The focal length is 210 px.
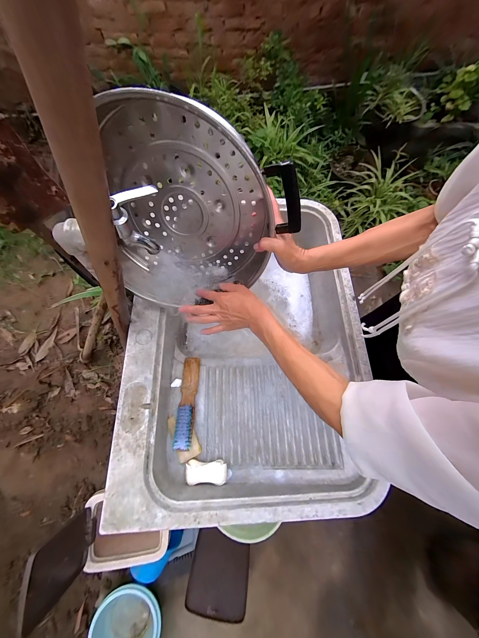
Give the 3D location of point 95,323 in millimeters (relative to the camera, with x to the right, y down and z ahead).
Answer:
(-693, 20, 1027)

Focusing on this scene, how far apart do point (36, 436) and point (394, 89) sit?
9.725ft

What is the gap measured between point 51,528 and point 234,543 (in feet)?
3.344

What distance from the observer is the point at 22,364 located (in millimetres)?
1317

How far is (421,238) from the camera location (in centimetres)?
33.4

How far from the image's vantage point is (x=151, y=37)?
1.553 m

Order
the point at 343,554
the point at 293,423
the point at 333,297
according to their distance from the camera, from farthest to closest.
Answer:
the point at 343,554 > the point at 333,297 > the point at 293,423

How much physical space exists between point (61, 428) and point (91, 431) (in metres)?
0.180

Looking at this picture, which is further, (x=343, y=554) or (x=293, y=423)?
(x=343, y=554)

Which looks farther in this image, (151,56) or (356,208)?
(151,56)

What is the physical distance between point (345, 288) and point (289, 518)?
528mm

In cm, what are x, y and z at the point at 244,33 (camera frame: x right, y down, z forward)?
(3.2, -200.0, 149.5)

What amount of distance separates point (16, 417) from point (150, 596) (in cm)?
113.3

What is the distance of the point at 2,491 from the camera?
1097mm

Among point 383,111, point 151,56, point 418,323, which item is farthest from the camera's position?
point 151,56

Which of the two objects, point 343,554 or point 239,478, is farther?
point 343,554

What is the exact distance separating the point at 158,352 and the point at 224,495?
328 millimetres

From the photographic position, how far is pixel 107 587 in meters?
0.977

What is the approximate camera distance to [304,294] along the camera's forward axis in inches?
29.49

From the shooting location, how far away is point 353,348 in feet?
1.729

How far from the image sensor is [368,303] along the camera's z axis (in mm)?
1341

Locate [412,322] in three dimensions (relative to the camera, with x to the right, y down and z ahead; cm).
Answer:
(22.4, 0.5, 27.6)

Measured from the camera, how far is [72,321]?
1.431 metres
